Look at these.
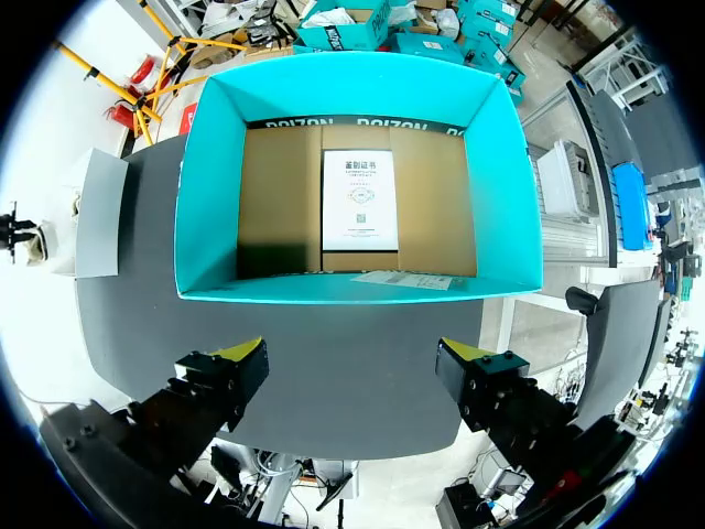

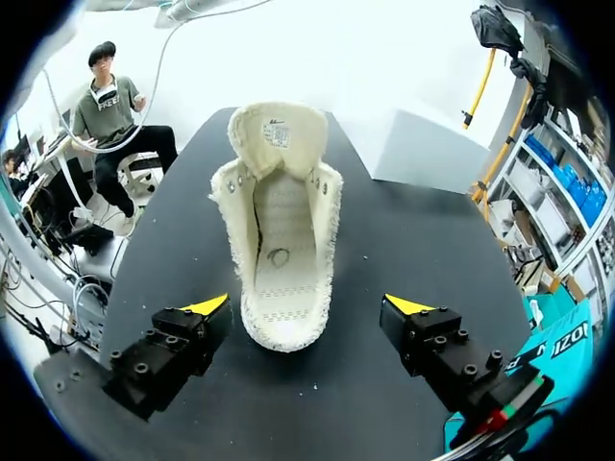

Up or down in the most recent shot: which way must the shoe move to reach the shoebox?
Up.
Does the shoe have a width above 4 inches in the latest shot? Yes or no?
No.
